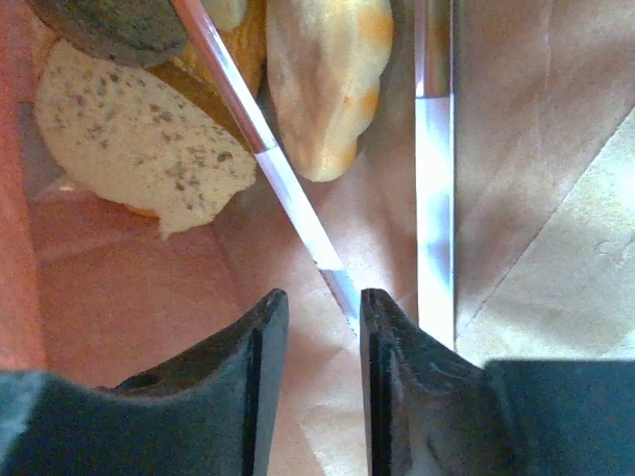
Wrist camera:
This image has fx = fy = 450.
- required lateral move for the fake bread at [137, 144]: Left.
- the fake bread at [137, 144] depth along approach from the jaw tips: 0.102 meters.
